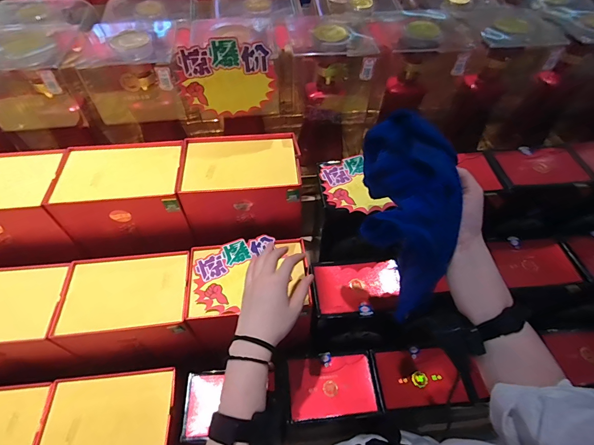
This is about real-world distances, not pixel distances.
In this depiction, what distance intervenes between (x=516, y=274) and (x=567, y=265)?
0.268 ft

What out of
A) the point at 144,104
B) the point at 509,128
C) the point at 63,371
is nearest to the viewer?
the point at 63,371

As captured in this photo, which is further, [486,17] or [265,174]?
[486,17]

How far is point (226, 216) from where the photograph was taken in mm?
531

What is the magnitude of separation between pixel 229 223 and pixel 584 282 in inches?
23.39

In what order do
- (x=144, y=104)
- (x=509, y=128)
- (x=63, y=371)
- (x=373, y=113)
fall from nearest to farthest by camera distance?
(x=63, y=371) → (x=144, y=104) → (x=373, y=113) → (x=509, y=128)

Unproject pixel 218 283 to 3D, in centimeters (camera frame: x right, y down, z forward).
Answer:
(-11.9, 9.2, 49.7)

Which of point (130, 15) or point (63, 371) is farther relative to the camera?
point (130, 15)

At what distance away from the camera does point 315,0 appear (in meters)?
0.652

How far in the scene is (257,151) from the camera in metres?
0.548

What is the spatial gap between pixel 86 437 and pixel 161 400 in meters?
0.107

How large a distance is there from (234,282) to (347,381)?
0.258 metres

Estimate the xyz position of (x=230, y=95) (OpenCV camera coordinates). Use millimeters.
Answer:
(-106, -201, 528)

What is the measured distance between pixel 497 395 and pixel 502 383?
1.8cm

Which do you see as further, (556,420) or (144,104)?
(144,104)

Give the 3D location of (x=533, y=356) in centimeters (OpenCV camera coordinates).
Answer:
(27.1, 15.4, 38.1)

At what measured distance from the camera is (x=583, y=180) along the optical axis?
0.564m

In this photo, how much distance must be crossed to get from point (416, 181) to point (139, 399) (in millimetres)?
502

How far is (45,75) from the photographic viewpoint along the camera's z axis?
469mm

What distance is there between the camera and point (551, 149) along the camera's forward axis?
23.27 inches

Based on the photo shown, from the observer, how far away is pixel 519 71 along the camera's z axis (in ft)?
1.993

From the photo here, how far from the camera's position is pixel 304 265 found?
1.712 feet

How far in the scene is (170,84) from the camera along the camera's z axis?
499mm
